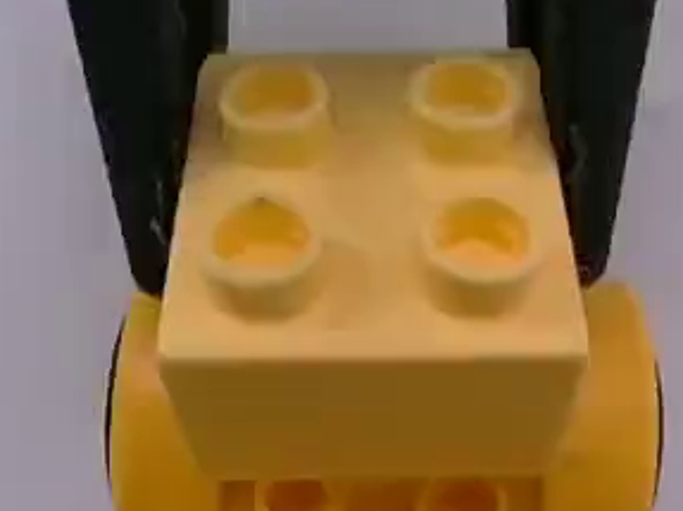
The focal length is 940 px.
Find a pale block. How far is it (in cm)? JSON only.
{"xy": [372, 215], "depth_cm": 7.7}
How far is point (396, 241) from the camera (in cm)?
7.5
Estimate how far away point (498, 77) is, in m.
0.083
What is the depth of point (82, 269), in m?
0.146
